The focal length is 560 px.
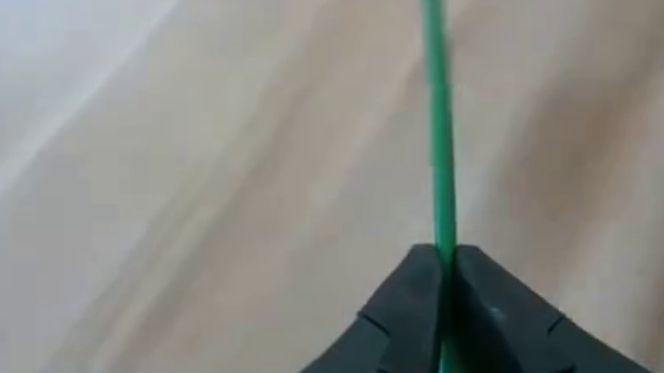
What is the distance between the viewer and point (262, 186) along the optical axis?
19.3 cm

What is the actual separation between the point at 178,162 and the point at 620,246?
0.16 metres

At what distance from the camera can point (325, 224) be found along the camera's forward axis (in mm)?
189

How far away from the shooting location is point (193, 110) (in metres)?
0.20

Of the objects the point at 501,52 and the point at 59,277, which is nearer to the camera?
the point at 59,277

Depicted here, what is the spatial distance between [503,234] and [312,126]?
77 mm

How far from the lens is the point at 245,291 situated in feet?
0.60

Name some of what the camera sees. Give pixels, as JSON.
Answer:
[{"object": "thin green stem", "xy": [436, 86]}]

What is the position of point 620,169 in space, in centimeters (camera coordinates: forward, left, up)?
(19.6, -10.7, 0.6)

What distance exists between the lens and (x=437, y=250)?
0.10 metres

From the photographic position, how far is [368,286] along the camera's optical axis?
18.2cm

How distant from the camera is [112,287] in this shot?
18.2 cm

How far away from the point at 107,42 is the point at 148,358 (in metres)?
0.11

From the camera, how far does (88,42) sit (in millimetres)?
209

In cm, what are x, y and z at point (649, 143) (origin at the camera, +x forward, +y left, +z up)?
(20.0, -12.1, 1.6)

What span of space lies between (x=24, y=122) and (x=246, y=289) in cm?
9.4

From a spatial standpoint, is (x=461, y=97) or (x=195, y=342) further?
(x=461, y=97)

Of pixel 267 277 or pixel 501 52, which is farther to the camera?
pixel 501 52
